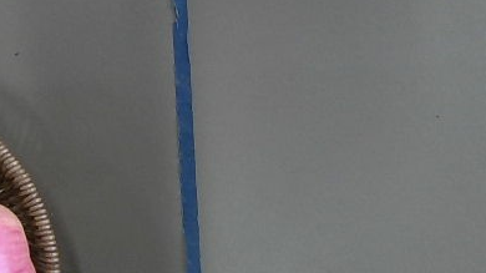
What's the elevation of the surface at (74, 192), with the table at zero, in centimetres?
0.0 cm.
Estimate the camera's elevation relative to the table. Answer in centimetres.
35.9 cm.
